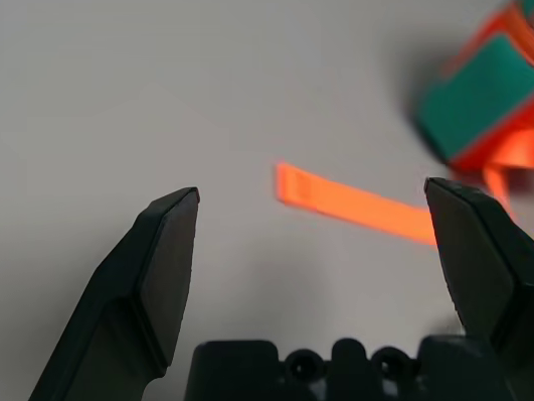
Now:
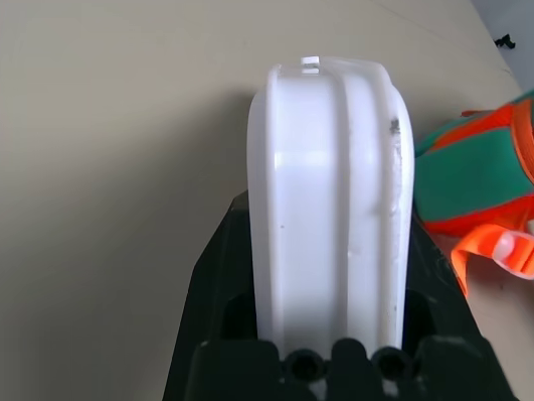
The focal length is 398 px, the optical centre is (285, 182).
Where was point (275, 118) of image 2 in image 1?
moved
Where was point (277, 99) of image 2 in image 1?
moved
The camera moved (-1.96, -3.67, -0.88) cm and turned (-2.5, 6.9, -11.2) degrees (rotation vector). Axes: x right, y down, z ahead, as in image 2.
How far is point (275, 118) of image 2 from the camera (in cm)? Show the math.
Same point in image 1: it moved, so can't triangulate
Estimated depth ~ 7.0 cm
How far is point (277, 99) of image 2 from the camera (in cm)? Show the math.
Same point in image 1: it moved, so can't triangulate
Estimated depth ~ 7.1 cm
